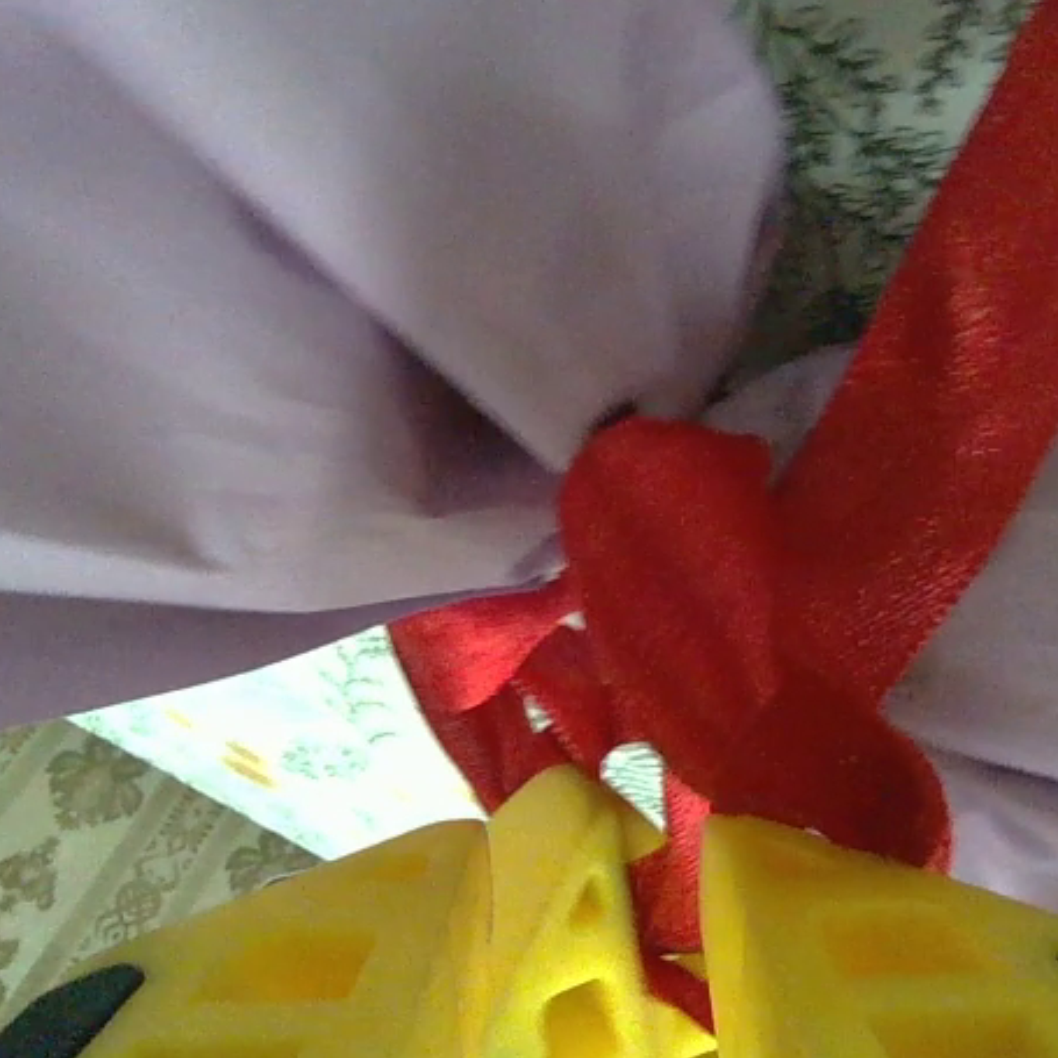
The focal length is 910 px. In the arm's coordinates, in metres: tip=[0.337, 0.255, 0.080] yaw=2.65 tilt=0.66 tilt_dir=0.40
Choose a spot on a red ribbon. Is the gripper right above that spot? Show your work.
Red ribbon: at (756, 612)
Spot straight below the gripper: (794, 415)
Offset right in the image ≈ 0.008 m (measured in the arm's xy plane; from this camera angle, the point appears left of the landing spot)
Offset up in the image ≈ 0.028 m (measured in the arm's xy plane; from this camera angle, the point appears below the landing spot)
Image right, in the arm's axes = (cos(yaw), sin(yaw)) = (cos(2.65), sin(2.65)) = (-0.882, 0.472)
Image up, in the arm's axes = (-sin(yaw), cos(yaw)) = (-0.472, -0.882)
Move = offset right × image right + offset up × image up = 0.008 × (-0.882, 0.472) + 0.028 × (-0.472, -0.882) = (-0.020, -0.021) m
Target = tip + move = (0.337, 0.255) + (-0.020, -0.021) = (0.317, 0.234) m
Length of the move = √((-0.020)² + (-0.021)²) = 0.029 m
Lined up (within 0.02 m)? 0.029 ≥ 0.02, so no
